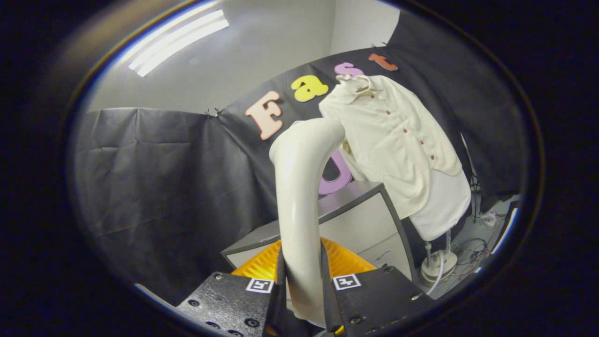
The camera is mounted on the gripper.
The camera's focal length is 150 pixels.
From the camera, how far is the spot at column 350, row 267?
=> 8.2 centimetres
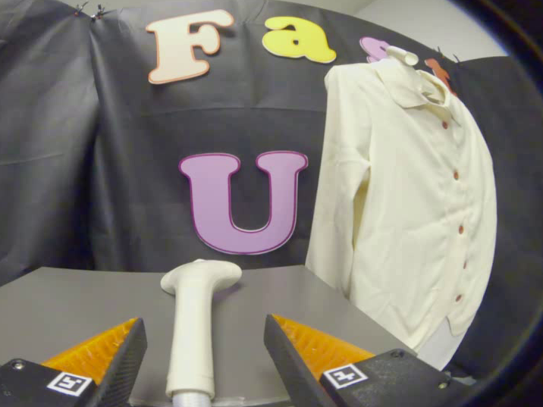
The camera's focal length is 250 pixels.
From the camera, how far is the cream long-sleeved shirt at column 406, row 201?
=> 30.3 centimetres
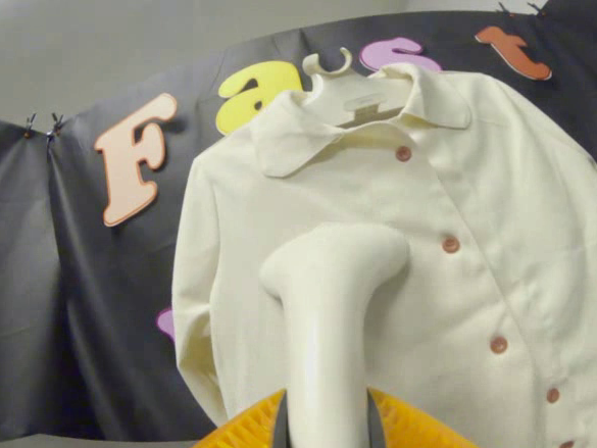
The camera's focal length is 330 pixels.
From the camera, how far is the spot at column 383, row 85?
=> 33.6 centimetres
